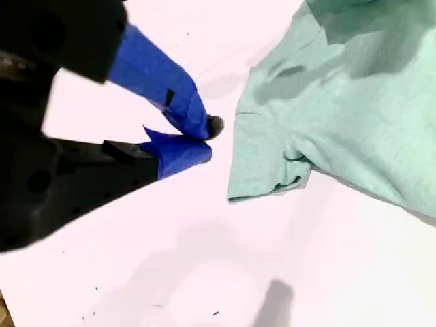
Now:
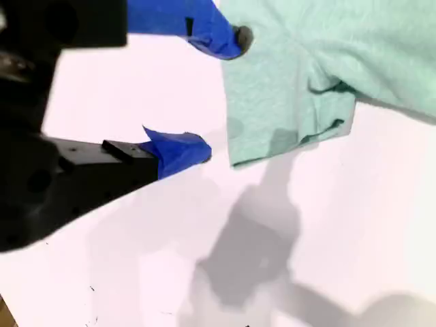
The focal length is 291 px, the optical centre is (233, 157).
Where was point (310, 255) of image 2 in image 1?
[264, 244]
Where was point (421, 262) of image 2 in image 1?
[327, 247]
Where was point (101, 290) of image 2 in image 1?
[97, 279]
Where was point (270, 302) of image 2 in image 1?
[232, 279]
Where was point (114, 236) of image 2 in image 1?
[119, 235]
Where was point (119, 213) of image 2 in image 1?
[127, 217]
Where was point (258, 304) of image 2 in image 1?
[223, 280]
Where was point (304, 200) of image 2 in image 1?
[266, 209]
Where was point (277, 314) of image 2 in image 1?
[235, 286]
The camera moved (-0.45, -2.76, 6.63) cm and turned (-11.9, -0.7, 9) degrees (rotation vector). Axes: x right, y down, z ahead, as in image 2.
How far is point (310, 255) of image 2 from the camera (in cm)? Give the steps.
Same point in image 1: (264, 244)
Lens distortion: too large to triangulate
Estimated depth ≈ 12.3 cm
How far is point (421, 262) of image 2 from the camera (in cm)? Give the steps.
Same point in image 1: (327, 247)
Lens distortion: too large to triangulate
Estimated depth ≈ 10.0 cm
